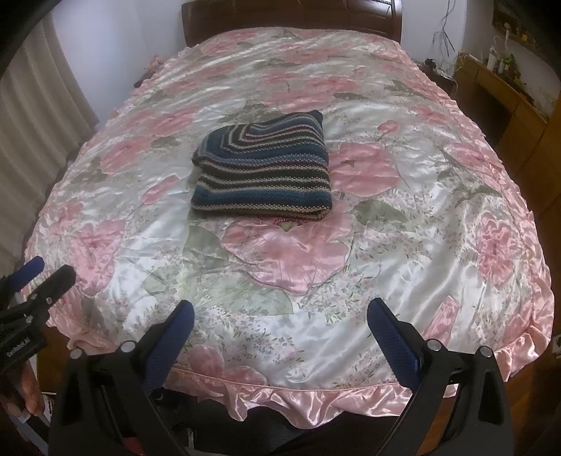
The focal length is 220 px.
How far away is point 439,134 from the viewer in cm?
45.5

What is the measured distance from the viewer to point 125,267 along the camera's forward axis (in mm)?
342

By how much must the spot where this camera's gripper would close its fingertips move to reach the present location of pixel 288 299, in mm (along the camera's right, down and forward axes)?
(11, 51, 176)

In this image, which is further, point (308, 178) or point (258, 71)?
point (258, 71)

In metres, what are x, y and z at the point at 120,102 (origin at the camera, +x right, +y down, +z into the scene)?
(-1.362, -1.170, 1.182)

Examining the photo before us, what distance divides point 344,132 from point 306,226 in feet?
1.03

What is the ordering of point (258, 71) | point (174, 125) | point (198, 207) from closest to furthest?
point (198, 207)
point (174, 125)
point (258, 71)

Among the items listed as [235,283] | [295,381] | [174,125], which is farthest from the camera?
[174,125]

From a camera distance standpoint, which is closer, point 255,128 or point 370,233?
point 370,233

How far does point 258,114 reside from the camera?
57.9 centimetres

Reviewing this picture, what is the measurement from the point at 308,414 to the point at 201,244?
331 millimetres

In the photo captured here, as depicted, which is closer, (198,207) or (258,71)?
(198,207)

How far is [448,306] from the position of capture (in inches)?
10.11

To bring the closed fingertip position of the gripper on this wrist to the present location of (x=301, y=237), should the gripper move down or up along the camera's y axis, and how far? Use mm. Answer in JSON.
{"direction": "up", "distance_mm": 40}

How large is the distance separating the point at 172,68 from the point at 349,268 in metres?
1.45

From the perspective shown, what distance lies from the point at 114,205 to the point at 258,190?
38.4 cm

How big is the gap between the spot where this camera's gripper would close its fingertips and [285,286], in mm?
188

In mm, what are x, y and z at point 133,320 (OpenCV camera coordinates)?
(-263, 145, 301)

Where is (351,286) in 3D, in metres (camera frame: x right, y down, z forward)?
(0.106, 0.071, 0.305)

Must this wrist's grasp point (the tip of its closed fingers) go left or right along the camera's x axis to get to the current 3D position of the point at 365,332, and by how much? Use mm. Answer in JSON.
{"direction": "right", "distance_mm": 120}

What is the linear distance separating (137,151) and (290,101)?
0.52 meters

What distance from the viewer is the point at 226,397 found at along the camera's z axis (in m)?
0.26

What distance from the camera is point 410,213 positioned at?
0.35 meters

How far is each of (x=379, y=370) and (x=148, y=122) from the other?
98.6 centimetres

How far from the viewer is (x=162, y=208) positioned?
40.8 cm

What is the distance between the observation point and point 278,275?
32.3cm

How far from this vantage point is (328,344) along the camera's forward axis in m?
0.27
